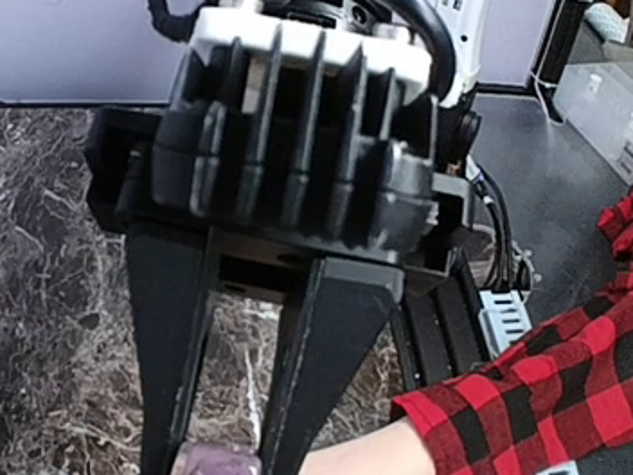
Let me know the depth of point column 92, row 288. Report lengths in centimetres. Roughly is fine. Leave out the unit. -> 48
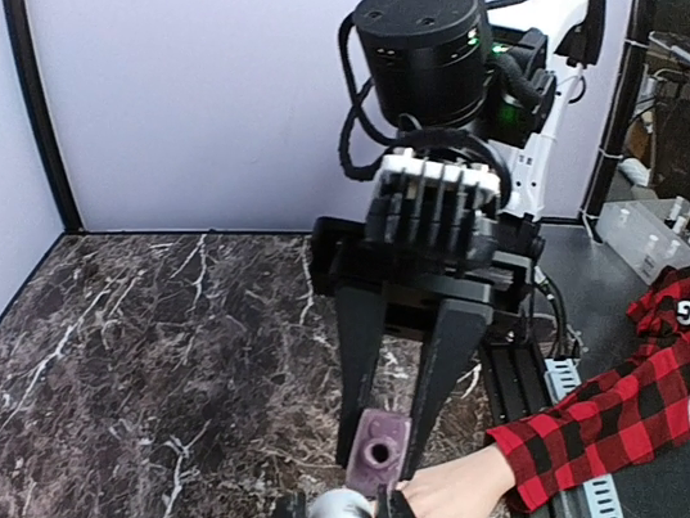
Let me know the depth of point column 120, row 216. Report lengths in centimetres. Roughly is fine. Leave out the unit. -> 80
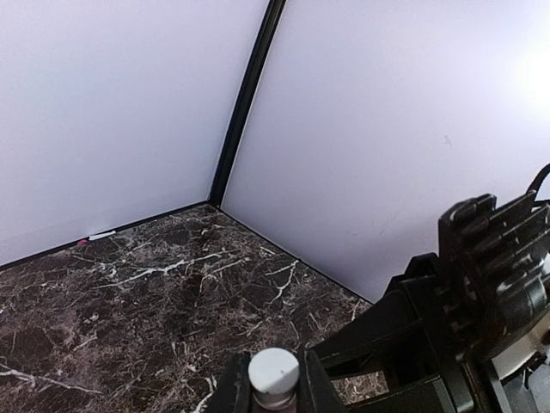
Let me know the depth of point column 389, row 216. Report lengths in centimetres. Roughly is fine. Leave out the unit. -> 63
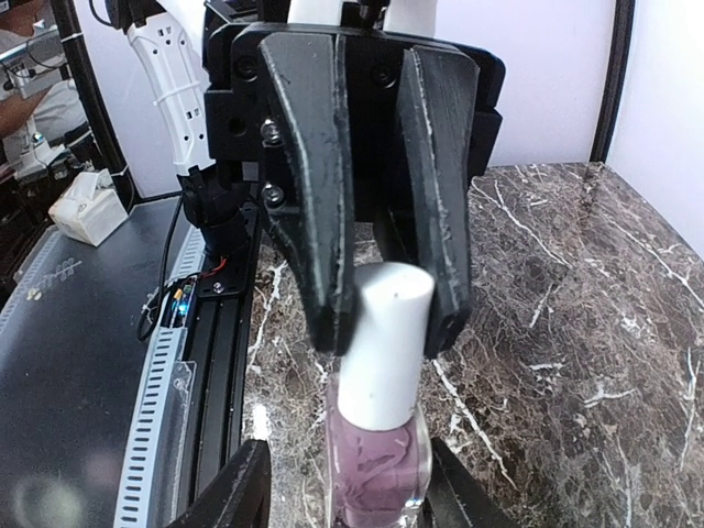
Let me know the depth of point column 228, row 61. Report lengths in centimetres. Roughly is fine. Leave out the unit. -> 10
